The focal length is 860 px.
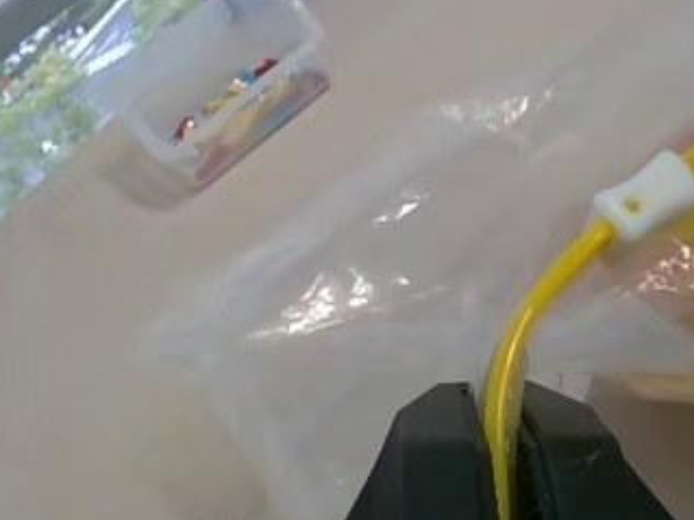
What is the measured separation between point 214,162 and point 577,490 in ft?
1.09

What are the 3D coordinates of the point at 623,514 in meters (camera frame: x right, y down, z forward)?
(0.022, 0.021, 0.067)

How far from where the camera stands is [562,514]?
0.07 meters

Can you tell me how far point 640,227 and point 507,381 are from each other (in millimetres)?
25

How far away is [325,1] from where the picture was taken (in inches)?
18.86

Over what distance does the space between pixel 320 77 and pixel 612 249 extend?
0.30 meters

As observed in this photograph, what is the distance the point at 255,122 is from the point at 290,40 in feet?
0.22

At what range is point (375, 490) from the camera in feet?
0.24

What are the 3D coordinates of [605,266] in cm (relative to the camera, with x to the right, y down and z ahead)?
(3.2, 0.1, 10.4)

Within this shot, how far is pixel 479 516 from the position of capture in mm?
67

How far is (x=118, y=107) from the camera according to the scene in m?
0.44

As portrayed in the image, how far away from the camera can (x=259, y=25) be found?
44.0 cm

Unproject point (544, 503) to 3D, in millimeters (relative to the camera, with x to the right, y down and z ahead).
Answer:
(16, 20, 69)

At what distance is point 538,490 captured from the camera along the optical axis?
71mm

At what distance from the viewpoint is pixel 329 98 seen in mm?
381

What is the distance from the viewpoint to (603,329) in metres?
0.10
